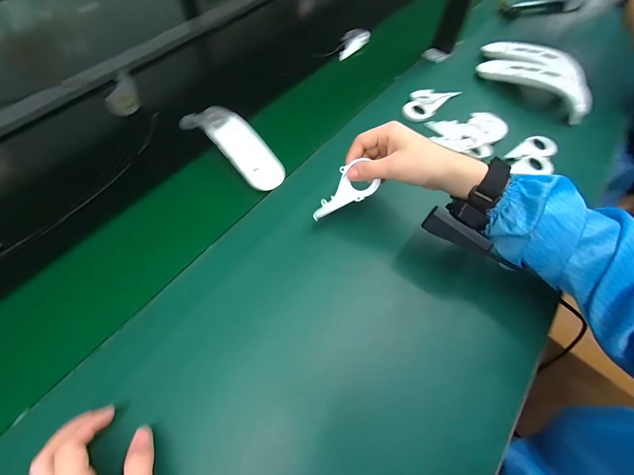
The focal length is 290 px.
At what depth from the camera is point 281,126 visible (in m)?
0.894

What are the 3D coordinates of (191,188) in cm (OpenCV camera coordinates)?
(-20.1, -7.9, 46.3)

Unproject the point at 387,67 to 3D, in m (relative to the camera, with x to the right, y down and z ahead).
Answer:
(0.174, -0.421, 0.718)

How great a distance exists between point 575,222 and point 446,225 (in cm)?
11.3

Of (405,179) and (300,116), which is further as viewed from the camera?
(300,116)

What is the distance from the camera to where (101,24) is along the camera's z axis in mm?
1735

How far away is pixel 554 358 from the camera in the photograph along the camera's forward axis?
49.0cm

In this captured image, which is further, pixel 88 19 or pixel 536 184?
pixel 88 19

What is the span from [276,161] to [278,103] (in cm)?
51.9

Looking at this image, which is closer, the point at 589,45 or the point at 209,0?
the point at 589,45

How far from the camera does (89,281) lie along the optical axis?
0.374 m

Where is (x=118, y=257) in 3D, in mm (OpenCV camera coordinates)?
(-266, 27, 388)

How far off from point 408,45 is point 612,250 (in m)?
0.604

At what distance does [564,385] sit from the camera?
18.87 inches

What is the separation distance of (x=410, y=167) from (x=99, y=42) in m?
2.295

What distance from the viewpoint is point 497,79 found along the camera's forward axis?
552 mm

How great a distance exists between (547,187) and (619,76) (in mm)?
571

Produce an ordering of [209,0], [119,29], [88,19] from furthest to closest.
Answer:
[119,29] > [88,19] > [209,0]

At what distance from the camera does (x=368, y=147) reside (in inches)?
13.31

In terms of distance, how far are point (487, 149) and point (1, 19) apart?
1884 millimetres

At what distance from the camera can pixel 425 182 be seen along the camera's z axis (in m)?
0.318

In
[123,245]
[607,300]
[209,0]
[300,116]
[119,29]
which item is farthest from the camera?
[119,29]

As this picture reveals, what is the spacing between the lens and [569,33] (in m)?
0.650
